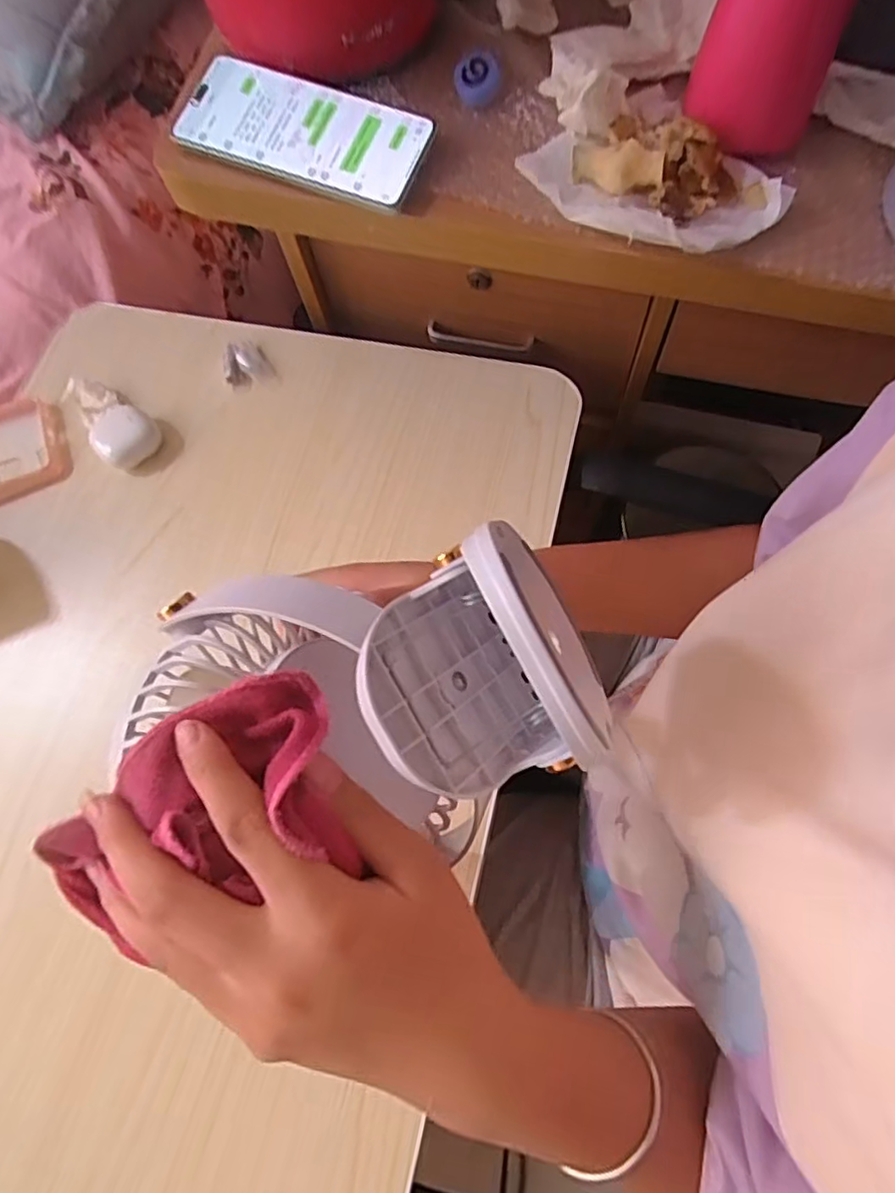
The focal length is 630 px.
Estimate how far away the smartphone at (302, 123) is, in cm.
40.3
